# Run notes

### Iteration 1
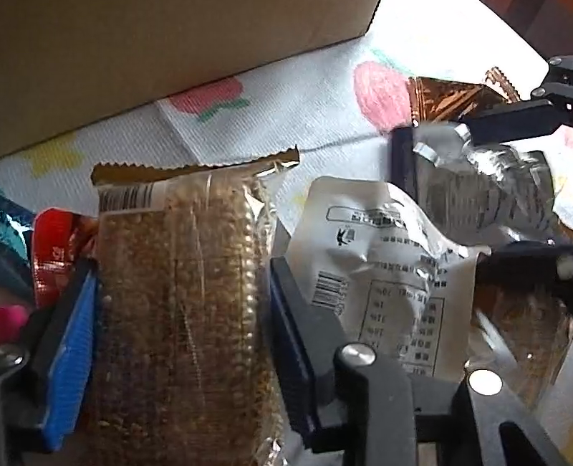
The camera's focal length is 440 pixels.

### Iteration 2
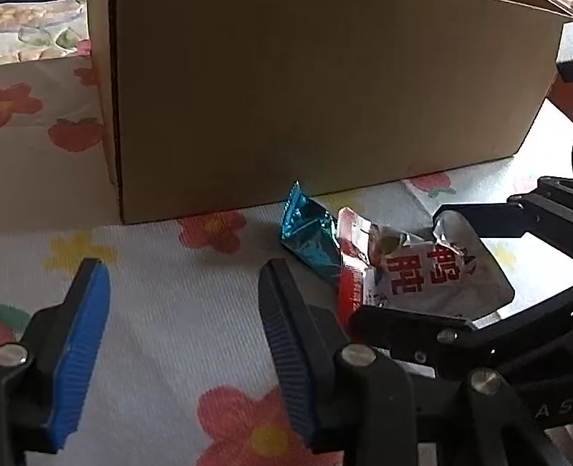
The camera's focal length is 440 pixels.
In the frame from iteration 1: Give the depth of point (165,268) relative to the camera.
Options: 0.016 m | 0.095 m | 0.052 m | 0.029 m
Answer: 0.095 m
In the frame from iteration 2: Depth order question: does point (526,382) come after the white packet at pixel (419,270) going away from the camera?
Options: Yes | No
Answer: No
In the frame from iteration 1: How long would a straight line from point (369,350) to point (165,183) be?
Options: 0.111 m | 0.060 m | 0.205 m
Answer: 0.060 m
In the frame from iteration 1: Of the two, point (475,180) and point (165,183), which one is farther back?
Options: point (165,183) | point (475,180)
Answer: point (475,180)
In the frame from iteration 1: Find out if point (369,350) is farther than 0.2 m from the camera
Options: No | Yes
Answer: No
